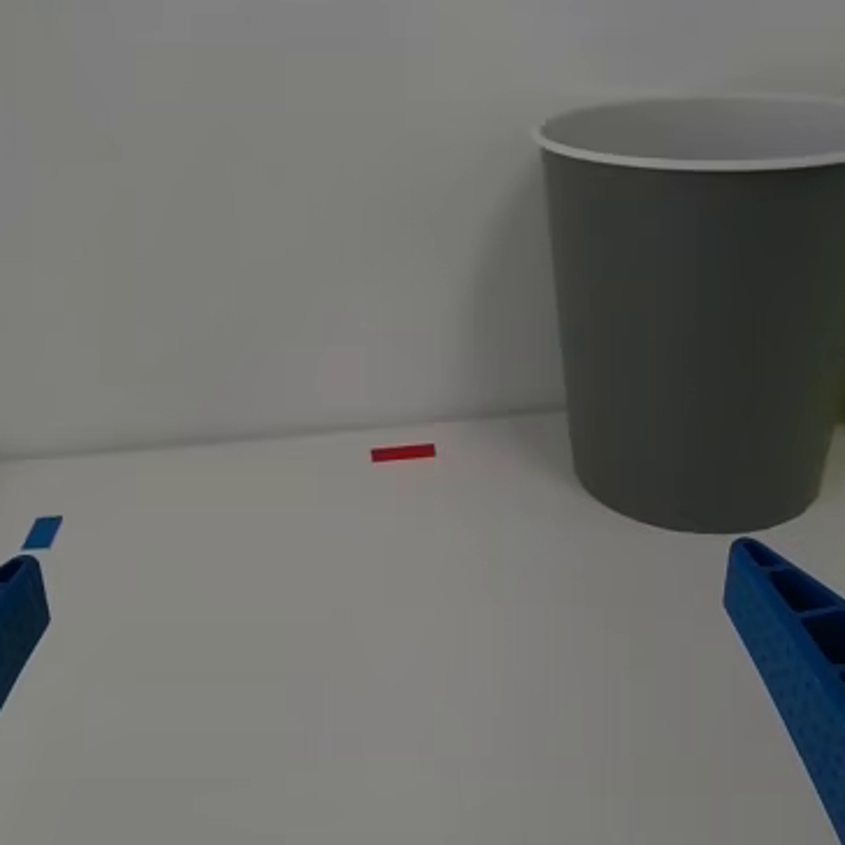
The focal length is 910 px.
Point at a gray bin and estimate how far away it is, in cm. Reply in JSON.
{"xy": [711, 302], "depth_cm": 47.6}
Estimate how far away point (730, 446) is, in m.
0.514
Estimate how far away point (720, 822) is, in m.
0.364
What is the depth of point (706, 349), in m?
0.489
